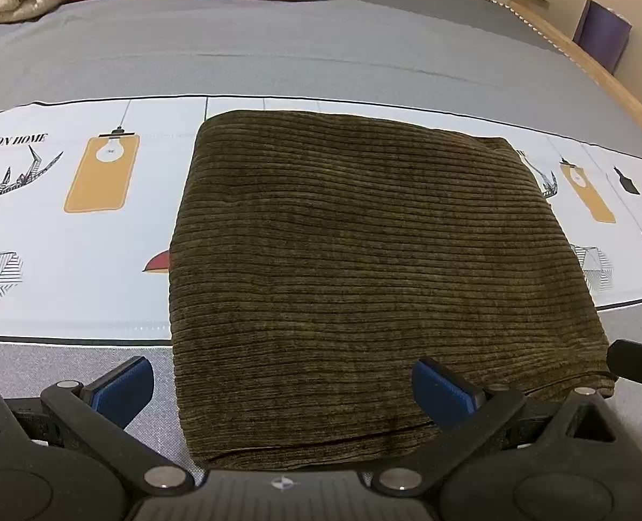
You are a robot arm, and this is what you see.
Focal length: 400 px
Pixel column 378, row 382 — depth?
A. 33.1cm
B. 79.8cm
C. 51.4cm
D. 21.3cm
D. 21.3cm
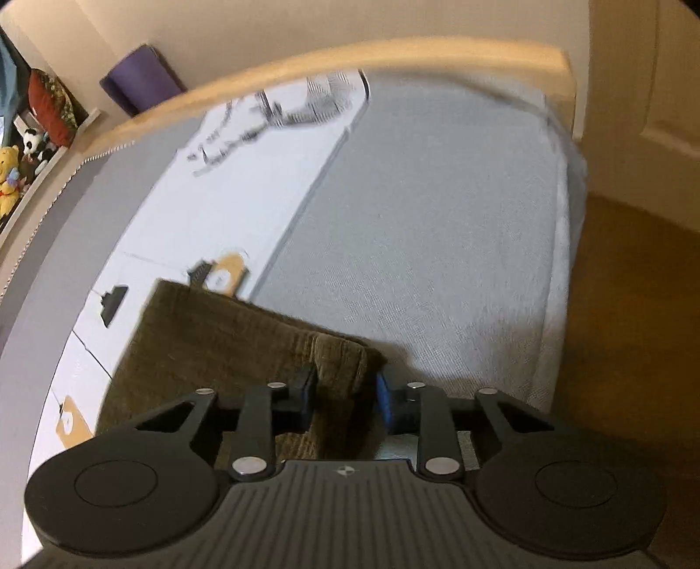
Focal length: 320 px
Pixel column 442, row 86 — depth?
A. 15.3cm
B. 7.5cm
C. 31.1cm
C. 31.1cm
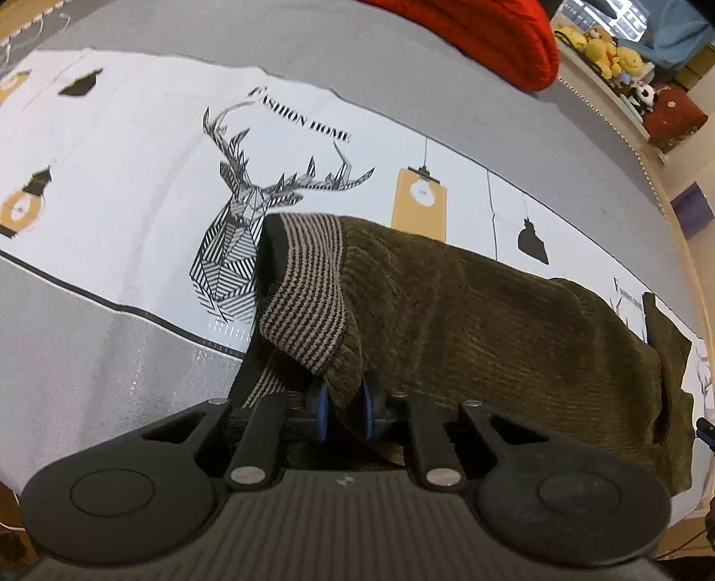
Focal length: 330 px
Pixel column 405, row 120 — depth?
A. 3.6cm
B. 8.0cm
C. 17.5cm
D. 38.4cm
D. 38.4cm
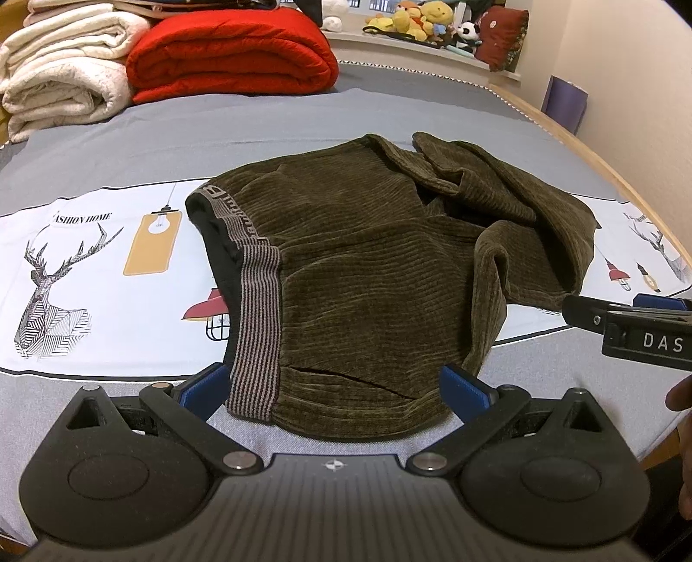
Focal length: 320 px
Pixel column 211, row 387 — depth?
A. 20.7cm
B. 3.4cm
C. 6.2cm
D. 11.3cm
D. 11.3cm
